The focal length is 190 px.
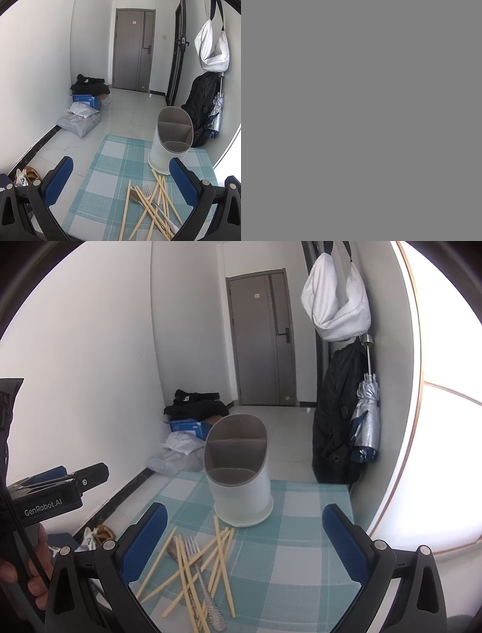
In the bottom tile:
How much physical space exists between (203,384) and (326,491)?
1853mm

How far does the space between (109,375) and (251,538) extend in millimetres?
1162

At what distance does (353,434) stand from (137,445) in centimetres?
125.4

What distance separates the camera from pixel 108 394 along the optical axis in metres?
0.85

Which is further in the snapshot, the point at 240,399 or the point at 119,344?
the point at 240,399

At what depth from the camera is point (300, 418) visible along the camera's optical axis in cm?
207.6

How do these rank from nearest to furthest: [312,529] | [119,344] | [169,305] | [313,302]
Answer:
[312,529], [313,302], [119,344], [169,305]

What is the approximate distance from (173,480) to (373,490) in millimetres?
532

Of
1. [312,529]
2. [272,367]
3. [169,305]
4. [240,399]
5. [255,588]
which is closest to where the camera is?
[255,588]

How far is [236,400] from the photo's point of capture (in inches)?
106.56

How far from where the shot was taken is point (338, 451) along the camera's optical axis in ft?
1.55

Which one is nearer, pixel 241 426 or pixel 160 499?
pixel 241 426

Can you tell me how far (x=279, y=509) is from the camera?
355 millimetres

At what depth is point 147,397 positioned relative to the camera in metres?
1.16

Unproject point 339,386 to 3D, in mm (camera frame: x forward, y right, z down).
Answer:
(422, 242, -166)

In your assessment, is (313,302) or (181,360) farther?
(181,360)

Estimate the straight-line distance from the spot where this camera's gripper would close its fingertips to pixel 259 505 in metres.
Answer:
0.20

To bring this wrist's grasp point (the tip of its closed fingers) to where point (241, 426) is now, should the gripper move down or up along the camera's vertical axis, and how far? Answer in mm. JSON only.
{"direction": "up", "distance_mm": 81}

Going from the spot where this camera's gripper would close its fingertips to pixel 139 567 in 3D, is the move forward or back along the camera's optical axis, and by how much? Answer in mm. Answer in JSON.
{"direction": "back", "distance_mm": 66}

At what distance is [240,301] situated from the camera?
1948 mm

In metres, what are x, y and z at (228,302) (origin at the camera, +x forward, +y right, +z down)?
(1.970, -0.245, -2.059)

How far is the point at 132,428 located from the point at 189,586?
45.27 inches

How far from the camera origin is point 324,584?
0.651ft

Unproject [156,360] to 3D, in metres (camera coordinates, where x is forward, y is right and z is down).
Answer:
(1.178, -0.691, -0.690)

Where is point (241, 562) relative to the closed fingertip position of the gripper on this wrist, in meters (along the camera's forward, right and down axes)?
(0.127, -0.009, 0.140)

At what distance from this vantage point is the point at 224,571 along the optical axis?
238mm

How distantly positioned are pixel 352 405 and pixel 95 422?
1203 mm
